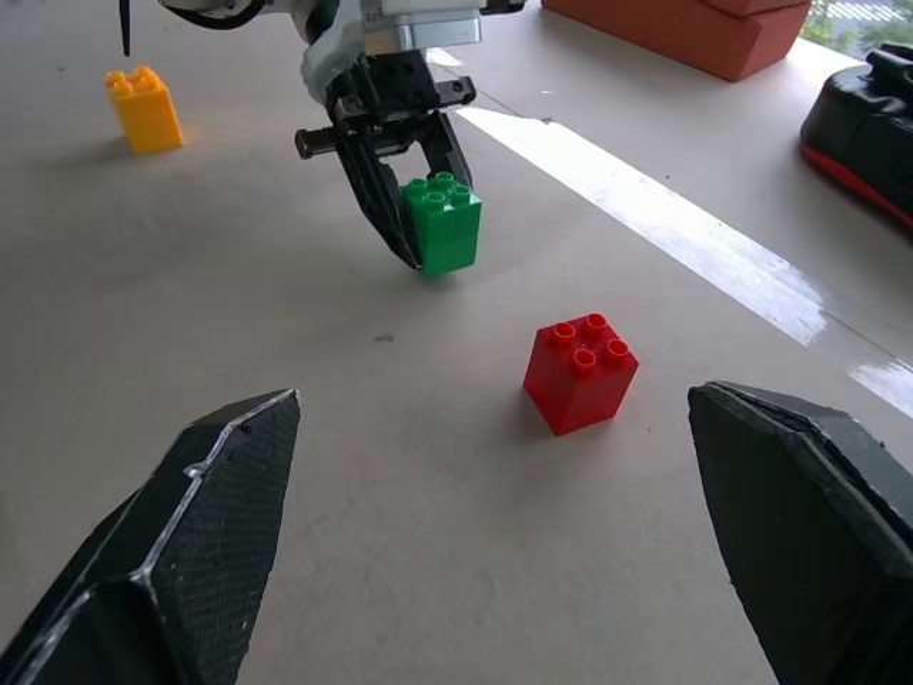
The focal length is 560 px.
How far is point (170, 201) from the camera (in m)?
0.331
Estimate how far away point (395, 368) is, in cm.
25.4
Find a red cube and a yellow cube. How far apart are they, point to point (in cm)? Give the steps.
Red cube: pixel (581, 370), depth ≈ 21.2 cm
Yellow cube: pixel (140, 96), depth ≈ 34.3 cm
Gap in the image plane ≈ 29.2 cm
Depth gap = 34.3 − 21.2 = 13.1 cm
Straight-line distance = √(gap in the image plane² + depth gap²) = √(29.2² + 13.1²) = 32.0 cm
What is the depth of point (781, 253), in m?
0.334
